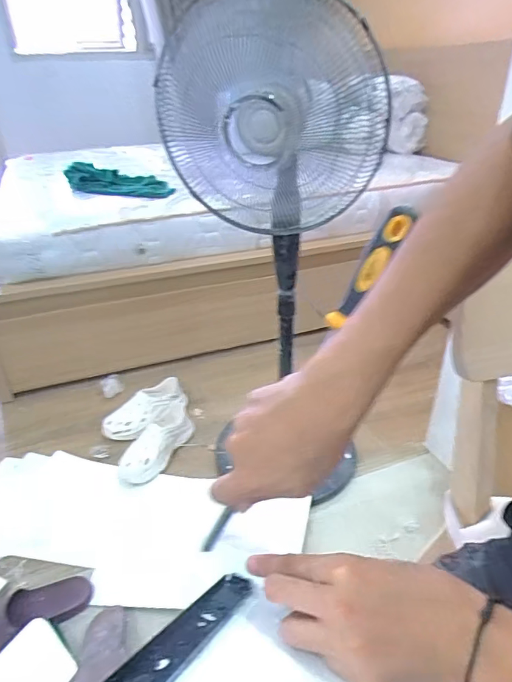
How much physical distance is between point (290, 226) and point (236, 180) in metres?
0.14

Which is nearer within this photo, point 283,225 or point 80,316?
point 283,225

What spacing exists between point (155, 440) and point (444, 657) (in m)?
1.04

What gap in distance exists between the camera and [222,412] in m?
1.42

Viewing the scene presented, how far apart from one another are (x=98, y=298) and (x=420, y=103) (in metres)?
1.79

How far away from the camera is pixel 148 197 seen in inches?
62.09

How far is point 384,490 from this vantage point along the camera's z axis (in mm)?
1164

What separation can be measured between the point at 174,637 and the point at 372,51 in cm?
80.3

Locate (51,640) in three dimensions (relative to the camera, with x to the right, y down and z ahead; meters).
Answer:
(-0.356, 0.523, 0.792)

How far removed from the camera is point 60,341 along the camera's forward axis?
1.47 metres

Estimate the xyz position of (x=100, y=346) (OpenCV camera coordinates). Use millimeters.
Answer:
(-525, 20, 1532)

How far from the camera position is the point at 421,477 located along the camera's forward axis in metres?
1.18

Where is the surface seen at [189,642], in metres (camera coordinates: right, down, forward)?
(-0.039, 0.178, 0.267)

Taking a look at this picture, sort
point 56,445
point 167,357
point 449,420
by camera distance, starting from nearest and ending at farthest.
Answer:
point 449,420, point 56,445, point 167,357

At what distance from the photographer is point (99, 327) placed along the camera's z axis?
59.30 inches

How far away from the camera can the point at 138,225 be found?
142.8 centimetres

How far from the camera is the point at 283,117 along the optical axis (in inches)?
29.63

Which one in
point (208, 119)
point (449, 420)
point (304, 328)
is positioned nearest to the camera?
point (208, 119)

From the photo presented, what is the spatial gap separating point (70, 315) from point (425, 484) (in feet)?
3.79

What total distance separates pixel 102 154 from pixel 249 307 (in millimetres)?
1333

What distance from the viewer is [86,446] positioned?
1308 millimetres

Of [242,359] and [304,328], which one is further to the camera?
[304,328]
